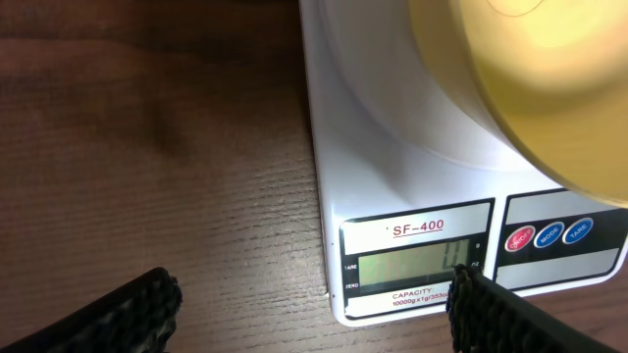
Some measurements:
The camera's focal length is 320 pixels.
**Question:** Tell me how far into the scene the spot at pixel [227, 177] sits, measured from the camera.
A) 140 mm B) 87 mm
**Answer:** A

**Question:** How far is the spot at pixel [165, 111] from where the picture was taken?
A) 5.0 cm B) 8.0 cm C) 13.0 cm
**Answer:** C

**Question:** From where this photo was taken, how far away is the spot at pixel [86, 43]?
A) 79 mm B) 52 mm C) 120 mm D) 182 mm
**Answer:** C

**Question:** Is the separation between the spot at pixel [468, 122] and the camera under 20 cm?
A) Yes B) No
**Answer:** A

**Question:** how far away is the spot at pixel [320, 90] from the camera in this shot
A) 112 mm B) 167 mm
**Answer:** A

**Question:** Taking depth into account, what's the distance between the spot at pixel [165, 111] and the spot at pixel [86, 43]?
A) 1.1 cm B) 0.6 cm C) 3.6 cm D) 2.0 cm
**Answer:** C

